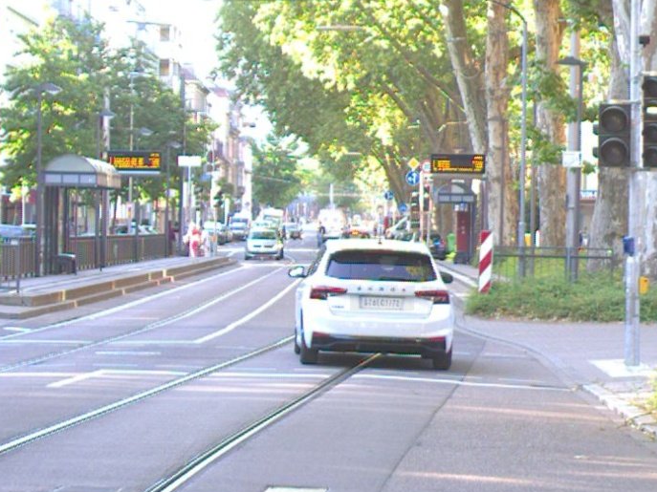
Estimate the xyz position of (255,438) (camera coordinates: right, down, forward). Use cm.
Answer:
(-52, 137, 2344)

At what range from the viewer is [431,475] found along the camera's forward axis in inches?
819

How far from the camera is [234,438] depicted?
76.4ft

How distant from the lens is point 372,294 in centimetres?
3599

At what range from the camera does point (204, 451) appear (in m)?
22.0

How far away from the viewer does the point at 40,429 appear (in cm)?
2373

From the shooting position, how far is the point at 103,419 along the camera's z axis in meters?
25.4

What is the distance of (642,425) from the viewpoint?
88.8 ft

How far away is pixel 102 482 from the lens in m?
19.4

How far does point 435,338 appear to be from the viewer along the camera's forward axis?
3594 centimetres
